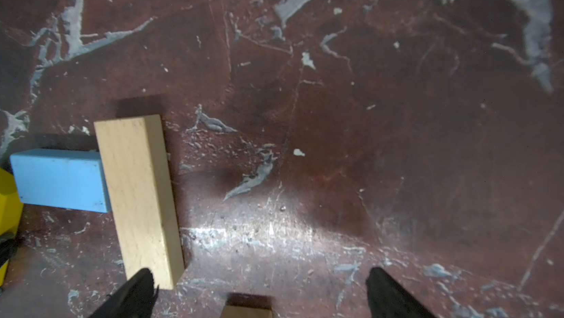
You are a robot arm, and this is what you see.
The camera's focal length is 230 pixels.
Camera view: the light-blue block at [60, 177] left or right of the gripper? Confirmed: left.
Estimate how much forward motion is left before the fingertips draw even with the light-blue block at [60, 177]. I'd say 4.3 cm.
